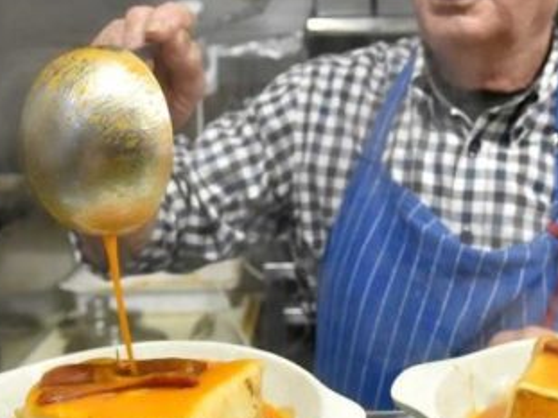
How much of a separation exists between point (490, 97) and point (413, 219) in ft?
0.98

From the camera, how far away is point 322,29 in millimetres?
2527

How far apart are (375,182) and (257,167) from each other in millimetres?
256

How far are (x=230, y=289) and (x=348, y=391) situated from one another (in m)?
0.90

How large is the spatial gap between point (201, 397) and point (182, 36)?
668mm

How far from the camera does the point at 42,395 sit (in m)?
0.78

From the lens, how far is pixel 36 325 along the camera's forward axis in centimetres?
259

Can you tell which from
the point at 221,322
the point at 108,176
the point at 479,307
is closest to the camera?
the point at 108,176

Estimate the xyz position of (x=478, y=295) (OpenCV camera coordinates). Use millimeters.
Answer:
(342, 148, 1495)

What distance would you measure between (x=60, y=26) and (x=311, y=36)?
3.66 feet

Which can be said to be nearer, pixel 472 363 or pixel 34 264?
pixel 472 363

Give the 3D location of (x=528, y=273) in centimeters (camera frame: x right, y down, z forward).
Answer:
(43, 11, 148)

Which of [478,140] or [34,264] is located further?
[34,264]

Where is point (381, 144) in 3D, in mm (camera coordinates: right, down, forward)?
(196, -123, 1676)

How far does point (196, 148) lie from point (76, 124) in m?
0.97

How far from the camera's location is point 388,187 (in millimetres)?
1614

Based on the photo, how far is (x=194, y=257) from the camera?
173cm

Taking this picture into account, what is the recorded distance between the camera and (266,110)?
1781mm

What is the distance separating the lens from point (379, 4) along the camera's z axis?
11.3 feet

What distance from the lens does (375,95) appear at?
1.77 metres

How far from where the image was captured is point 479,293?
1.49 meters

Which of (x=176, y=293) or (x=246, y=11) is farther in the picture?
(x=176, y=293)

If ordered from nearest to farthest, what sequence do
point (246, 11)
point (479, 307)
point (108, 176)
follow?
point (108, 176) < point (479, 307) < point (246, 11)
